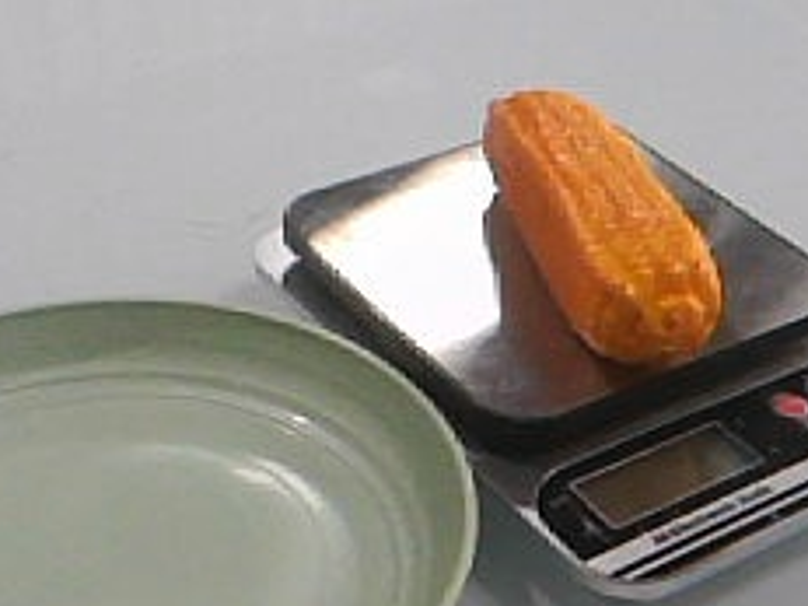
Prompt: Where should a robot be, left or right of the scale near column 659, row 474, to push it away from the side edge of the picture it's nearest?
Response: Right.

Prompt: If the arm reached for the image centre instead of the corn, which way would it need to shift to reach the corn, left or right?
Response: Right.

